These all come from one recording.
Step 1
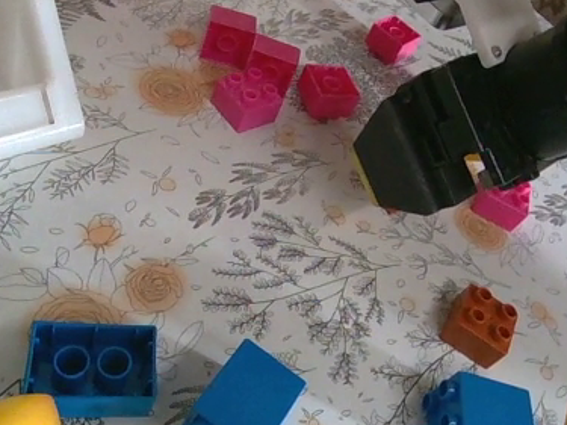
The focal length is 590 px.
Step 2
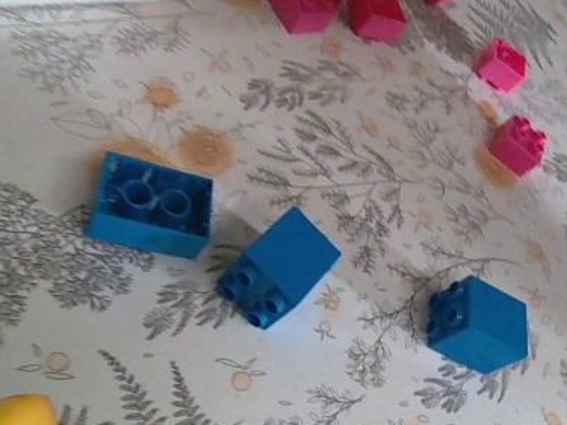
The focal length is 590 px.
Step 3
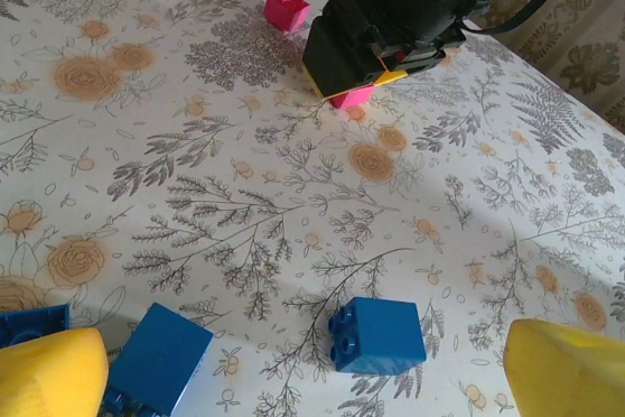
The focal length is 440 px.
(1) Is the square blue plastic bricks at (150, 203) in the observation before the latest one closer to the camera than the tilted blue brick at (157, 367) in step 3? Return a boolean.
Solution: False
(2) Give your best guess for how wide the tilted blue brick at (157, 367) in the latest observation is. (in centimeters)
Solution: Approximately 3.1 cm
